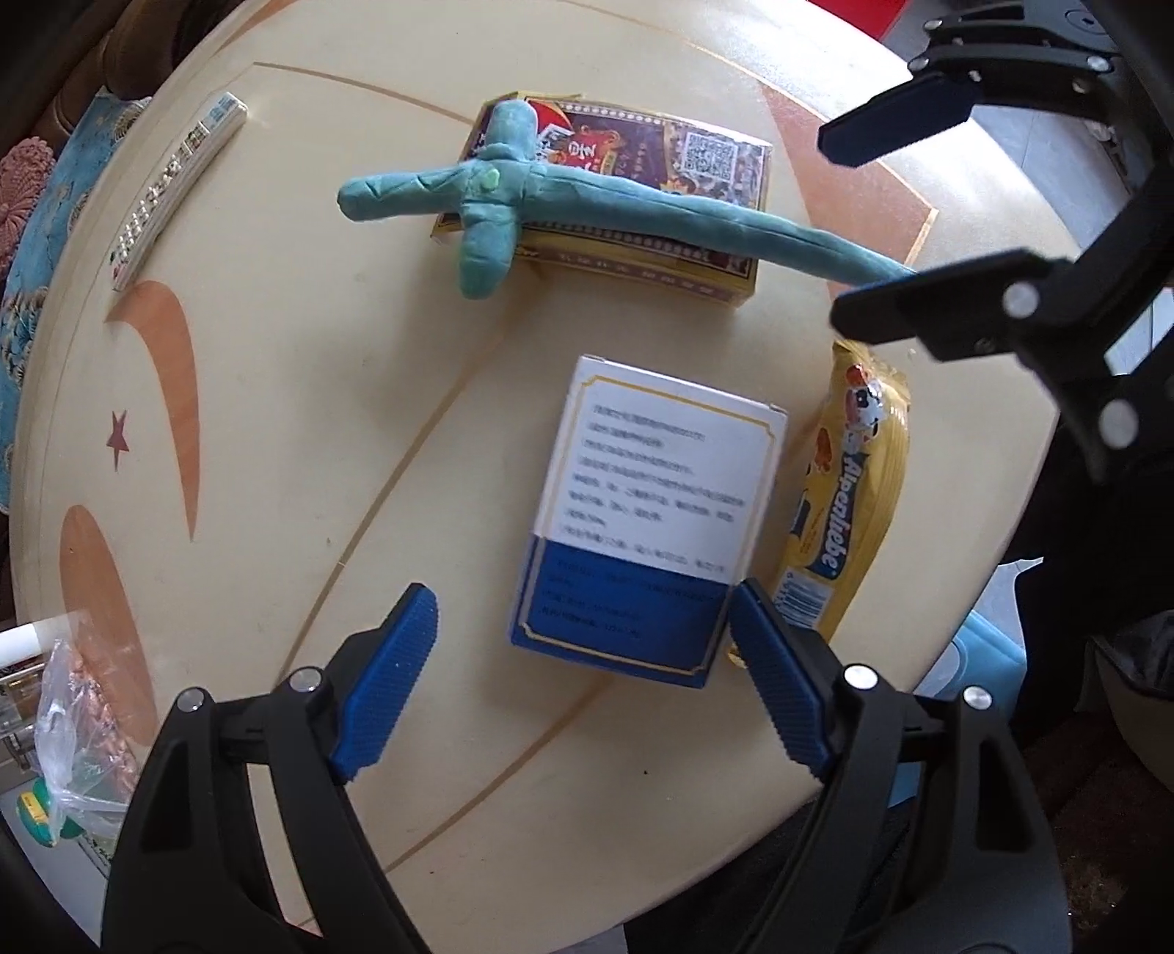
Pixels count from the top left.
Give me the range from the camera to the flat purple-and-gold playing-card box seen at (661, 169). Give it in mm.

114 mm

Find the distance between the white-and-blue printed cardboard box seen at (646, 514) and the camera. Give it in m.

0.120 m

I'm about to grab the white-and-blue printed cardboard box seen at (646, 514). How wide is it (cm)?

6.0 cm

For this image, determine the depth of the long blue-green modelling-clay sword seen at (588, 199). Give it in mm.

105 mm

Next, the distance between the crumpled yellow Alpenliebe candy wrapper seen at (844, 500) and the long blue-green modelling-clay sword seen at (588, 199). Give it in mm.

108 mm

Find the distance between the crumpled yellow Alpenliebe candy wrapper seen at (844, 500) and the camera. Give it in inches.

4.3 in

